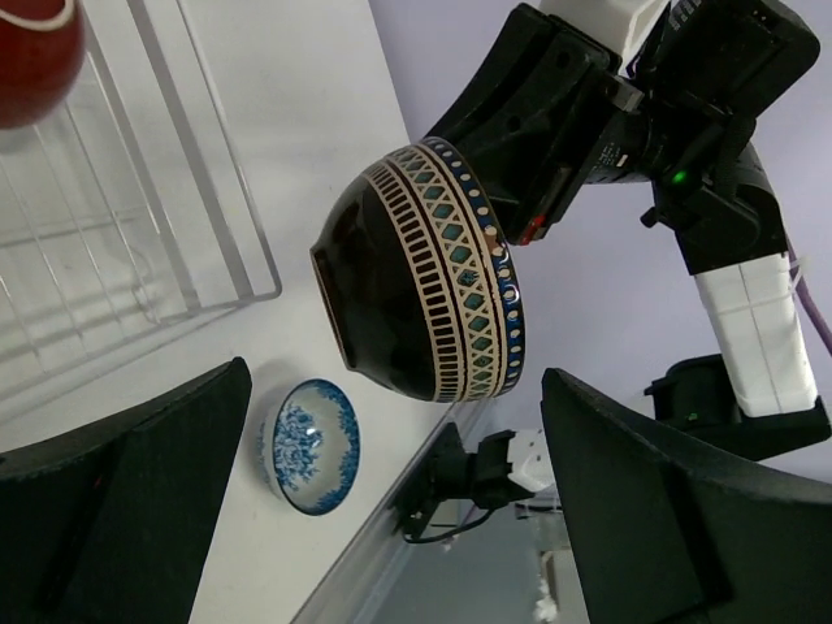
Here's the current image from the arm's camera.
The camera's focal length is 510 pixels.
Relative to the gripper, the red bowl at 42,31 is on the left.
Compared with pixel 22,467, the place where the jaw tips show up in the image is higher.
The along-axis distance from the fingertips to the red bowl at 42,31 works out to 0.185 m.
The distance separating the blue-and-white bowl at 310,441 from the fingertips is 0.384 m.
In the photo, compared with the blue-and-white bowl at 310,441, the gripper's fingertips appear higher.
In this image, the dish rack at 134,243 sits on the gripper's left.
